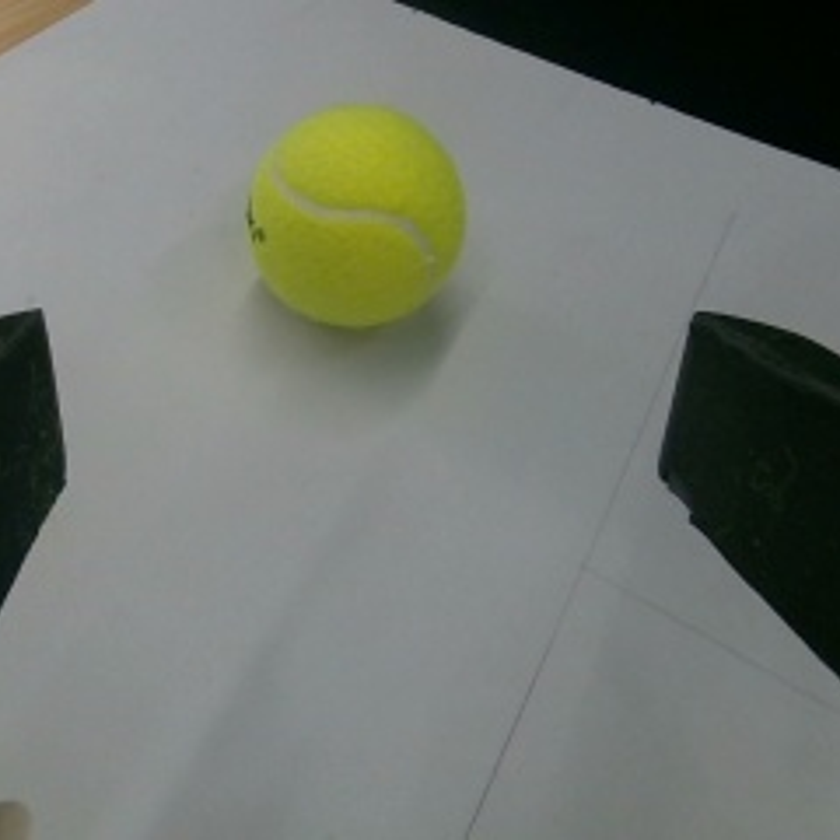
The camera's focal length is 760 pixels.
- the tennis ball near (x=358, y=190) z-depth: 8.0in.
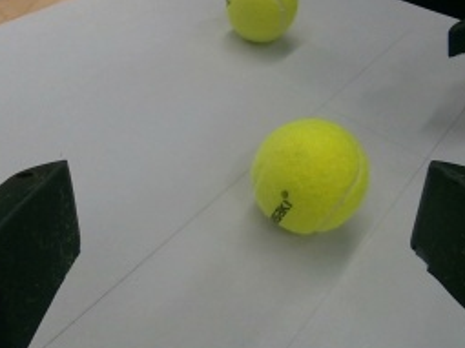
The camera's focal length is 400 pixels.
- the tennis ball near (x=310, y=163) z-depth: 7.9in.
